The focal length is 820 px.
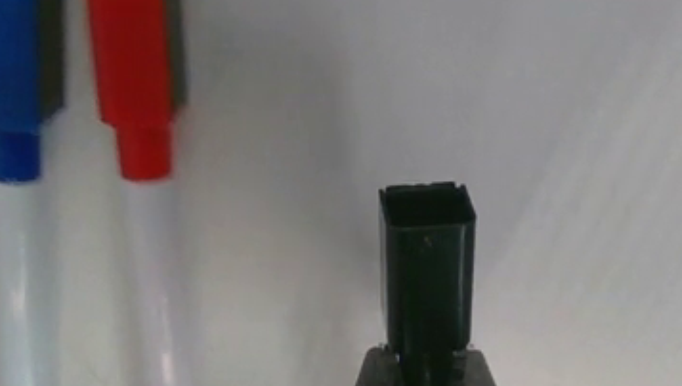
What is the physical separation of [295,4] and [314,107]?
0.018m

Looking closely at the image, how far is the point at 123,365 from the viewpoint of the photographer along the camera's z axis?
17.1 cm

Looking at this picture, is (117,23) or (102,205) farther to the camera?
(102,205)

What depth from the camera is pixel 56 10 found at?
0.453 ft

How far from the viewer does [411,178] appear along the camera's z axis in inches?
5.92

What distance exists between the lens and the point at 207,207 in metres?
0.156

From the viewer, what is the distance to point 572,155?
5.76 inches

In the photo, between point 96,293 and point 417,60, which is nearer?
point 417,60

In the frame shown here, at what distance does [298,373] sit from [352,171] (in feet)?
0.153

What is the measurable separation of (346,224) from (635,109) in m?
0.056

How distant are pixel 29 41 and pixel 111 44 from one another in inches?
0.49

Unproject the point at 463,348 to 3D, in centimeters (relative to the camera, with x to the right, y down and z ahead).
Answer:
(1.9, 2.5, 12.7)

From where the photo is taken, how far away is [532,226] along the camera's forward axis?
0.500ft

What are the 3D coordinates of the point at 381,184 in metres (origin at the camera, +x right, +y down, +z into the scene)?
(0.008, -0.001, 0.151)

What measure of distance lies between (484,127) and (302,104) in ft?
0.105

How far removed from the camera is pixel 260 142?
0.150 meters

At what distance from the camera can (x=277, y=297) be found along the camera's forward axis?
0.163 meters

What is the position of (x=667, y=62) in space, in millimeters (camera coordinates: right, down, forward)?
(57, -23, 138)

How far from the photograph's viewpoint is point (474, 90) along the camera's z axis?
0.143 meters
